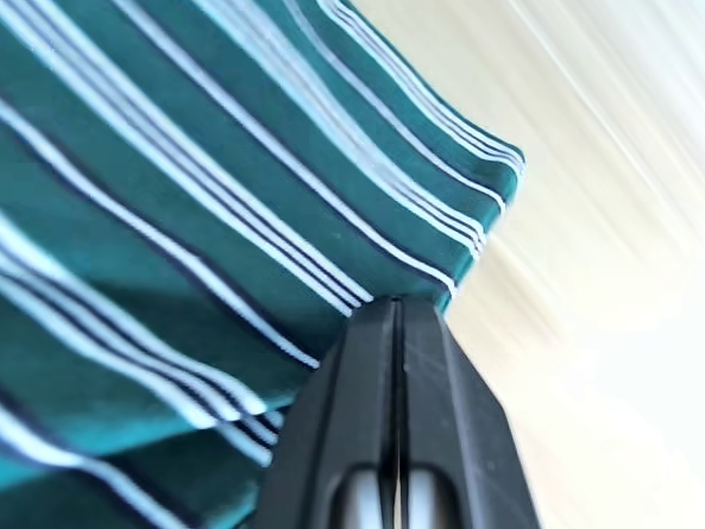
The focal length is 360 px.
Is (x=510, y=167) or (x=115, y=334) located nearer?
(x=115, y=334)

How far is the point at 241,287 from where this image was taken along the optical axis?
0.275 feet

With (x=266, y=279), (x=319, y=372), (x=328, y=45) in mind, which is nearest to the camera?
(x=319, y=372)

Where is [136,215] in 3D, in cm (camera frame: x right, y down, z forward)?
(-4.7, -1.0, 8.1)

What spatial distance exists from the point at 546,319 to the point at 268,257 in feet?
0.351

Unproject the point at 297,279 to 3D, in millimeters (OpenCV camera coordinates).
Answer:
(-13, 4, 89)

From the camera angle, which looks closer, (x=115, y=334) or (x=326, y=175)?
(x=115, y=334)

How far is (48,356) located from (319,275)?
5.6cm

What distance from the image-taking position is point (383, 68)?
0.409ft

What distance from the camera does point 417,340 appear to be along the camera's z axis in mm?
65

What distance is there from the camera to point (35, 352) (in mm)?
70

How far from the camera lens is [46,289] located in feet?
0.241

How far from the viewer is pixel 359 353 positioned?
0.063 m

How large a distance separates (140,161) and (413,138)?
0.274 feet

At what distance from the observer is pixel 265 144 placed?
0.102m

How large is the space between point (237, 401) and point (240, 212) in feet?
0.141

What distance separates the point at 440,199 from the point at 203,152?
0.248ft

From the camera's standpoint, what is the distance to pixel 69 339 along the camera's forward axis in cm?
7.2

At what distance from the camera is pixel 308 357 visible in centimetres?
8.0

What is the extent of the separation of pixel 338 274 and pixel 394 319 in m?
0.028

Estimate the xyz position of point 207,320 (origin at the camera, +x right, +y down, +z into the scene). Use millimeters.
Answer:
(-31, 12, 77)

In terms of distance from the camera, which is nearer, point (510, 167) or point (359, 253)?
point (359, 253)

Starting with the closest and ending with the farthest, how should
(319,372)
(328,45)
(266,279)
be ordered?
1. (319,372)
2. (266,279)
3. (328,45)
